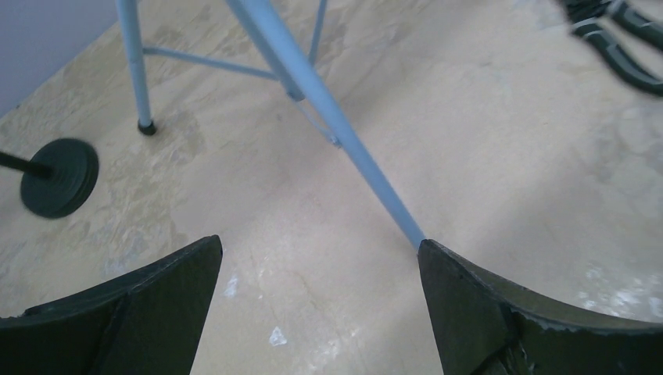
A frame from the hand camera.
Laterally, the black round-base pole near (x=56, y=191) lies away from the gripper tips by 34 centimetres to the left.
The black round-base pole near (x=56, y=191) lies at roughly 42 centimetres from the camera.
